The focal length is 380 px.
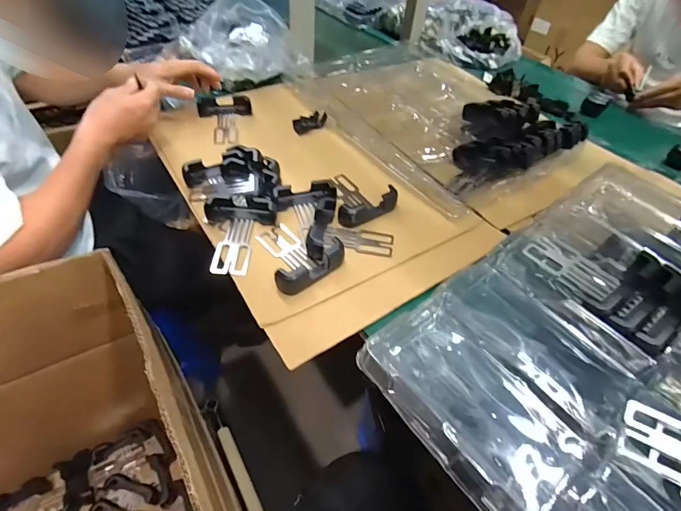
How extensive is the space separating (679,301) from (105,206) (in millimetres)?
873

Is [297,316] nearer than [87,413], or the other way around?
[297,316]

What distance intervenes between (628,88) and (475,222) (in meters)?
0.66

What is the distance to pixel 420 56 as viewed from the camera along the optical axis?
0.93m

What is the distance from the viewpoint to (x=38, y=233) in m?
0.48

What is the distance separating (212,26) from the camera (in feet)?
2.52

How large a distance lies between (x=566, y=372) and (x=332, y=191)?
37.3 cm

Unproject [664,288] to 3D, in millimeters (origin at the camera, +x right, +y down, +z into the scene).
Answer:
(321, 32, 370)

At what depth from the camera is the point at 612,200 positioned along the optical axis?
0.59 m

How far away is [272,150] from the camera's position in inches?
25.95

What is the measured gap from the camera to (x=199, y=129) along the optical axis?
2.271ft

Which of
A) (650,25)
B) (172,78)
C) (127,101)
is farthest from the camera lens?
(650,25)

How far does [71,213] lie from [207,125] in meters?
0.29

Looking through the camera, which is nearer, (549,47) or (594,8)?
(594,8)

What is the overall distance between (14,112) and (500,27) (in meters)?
1.10

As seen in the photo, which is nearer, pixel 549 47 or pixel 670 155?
pixel 670 155

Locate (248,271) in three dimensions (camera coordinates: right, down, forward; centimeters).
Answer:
(-11.9, 2.0, 49.3)

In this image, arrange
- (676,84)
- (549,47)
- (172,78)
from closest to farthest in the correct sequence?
(172,78), (676,84), (549,47)

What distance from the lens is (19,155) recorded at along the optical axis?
0.55 meters

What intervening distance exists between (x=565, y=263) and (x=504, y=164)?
21.0 centimetres

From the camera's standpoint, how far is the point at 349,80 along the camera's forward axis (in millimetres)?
832

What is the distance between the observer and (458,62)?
0.95 meters

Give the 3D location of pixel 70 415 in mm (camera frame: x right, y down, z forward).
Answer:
(-487, 288, 688)
